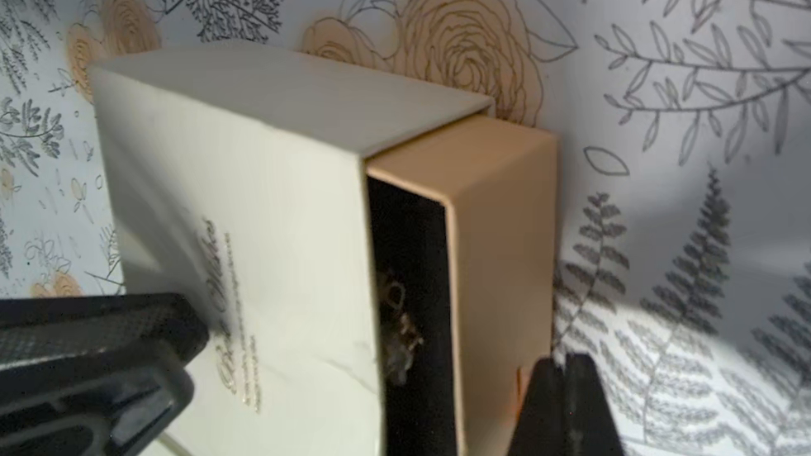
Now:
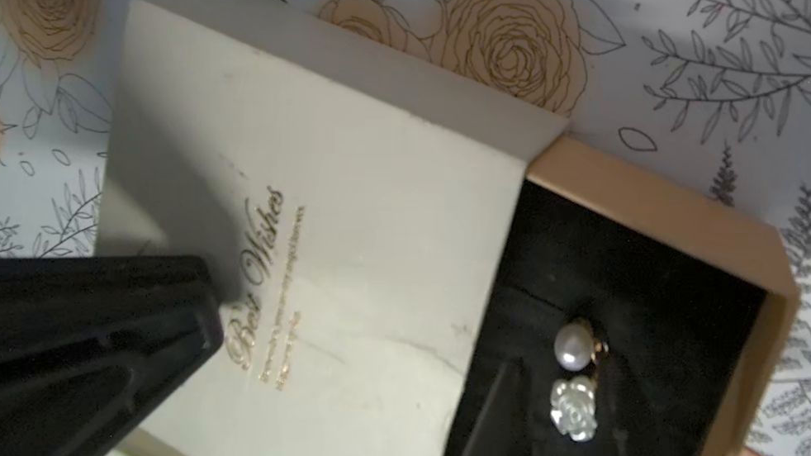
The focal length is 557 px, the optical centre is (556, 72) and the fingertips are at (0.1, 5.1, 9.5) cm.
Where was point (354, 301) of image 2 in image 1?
[285, 321]
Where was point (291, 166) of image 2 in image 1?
[211, 194]
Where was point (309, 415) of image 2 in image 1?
[281, 438]
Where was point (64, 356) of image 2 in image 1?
[20, 420]
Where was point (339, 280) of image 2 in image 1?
[270, 302]
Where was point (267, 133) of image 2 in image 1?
[188, 165]
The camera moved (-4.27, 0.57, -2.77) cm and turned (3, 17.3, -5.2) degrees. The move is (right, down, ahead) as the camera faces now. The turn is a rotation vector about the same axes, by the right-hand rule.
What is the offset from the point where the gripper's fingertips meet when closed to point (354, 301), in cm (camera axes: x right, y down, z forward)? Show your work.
Match in image 1: (285, 321)
Lens distortion: small
Corrected for the turn = (285, 321) rotated by (-3, -17.3, 5.2) degrees = (-13, 382)
Shift in x = -13 − 354 = -367 px
Pixels from centre = -13 − 556 = -569 px
Depth = (focal length × move right − pixels from centre × move ahead) ÷ shift = (557 × (-4.27) − (-569) × (-2.77)) ÷ (-367) = (-2378.39 − 1576.13) ÷ (-367) = -3954.52 ÷ (-367) = 10.8 cm
Right of the camera ≈ -3.9 cm
Down from the camera ≈ 4.1 cm
Offset = (right, down, depth) − fingertips = (-3.9, 4.1, 10.8) − (0.1, 5.1, 9.5) = (-4.0, -1.0, 1.3) cm
Between the fingers? no
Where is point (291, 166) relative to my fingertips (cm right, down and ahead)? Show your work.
Match in image 1: (211, 194)
Lens distortion: small
Corrected for the turn = (211, 194) rotated by (-3, -17.3, 5.2) degrees = (-111, 216)
Shift in x = -111 − 291 = -402 px
Pixels from centre = -111 − 556 = -667 px
Depth = (focal length × move right − pixels from centre × move ahead) ÷ shift = (557 × (-4.27) − (-667) × (-2.77)) ÷ (-402) = (-2378.39 − 1847.59) ÷ (-402) = -4225.98 ÷ (-402) = 10.5 cm
Right of the camera = (x − centre x) × depth ÷ focal length = (291 − 556) × 10.5 ÷ 557 = -5.0 cm
Down from the camera = (y − centre y) × depth ÷ focal length = (166 − 72) × 10.5 ÷ 557 = 1.8 cm
Offset = (right, down, depth) − fingertips = (-5.0, 1.8, 10.5) − (0.1, 5.1, 9.5) = (-5.1, -3.3, 1.0) cm
Between the fingers? no
